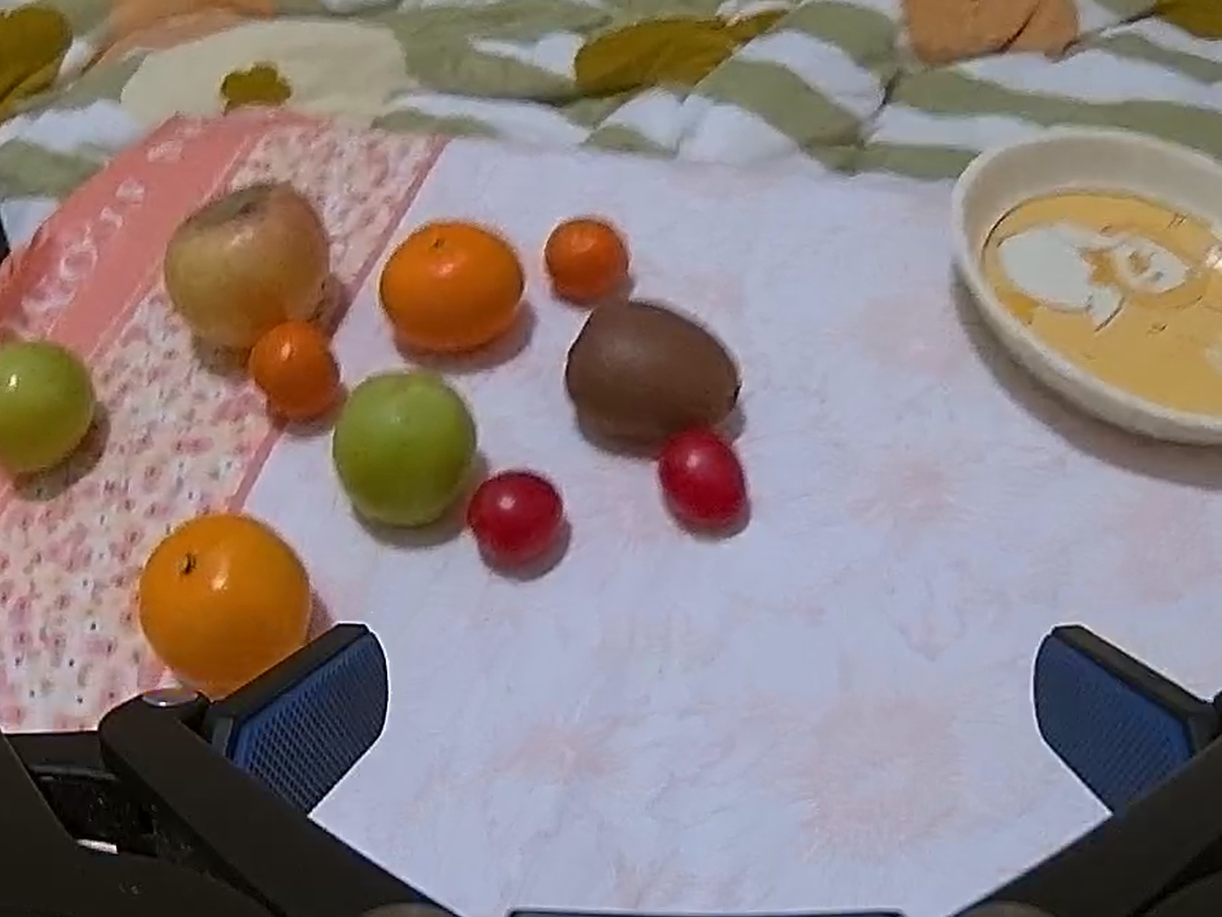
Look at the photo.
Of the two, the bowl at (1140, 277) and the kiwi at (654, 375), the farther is the bowl.
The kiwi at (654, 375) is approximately sixty-three millimetres in width.
